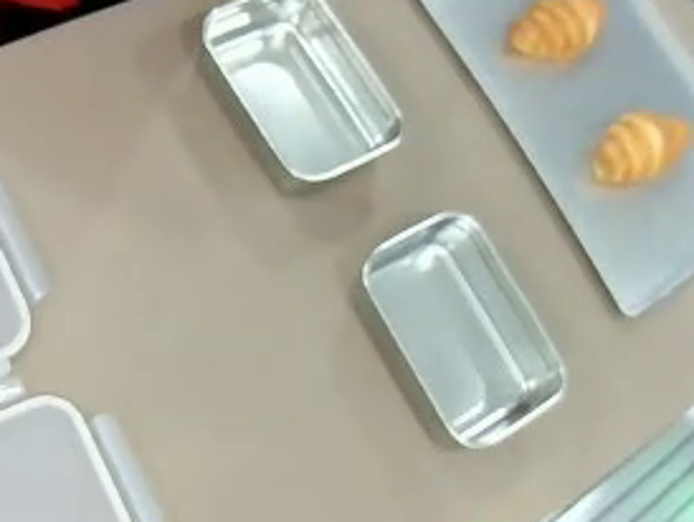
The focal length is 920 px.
> The surface at (x=54, y=252) is how far from the surface at (x=158, y=69)? Reply in plain English.
Estimated: 20.1 cm.
> Could you estimate how far the surface at (x=158, y=69) is from the camera? Reply in plain English.
80.8 cm from the camera.
> Quick one: depth of the surface at (x=477, y=117)? Reply in plain English.
Close to 91.1 cm.
> What is the depth value of the surface at (x=92, y=292)? Reply in plain English.
Depth: 71.9 cm.
> What's the range from the camera to the surface at (x=34, y=429)? Reply in plain English.
66.5 cm or so.
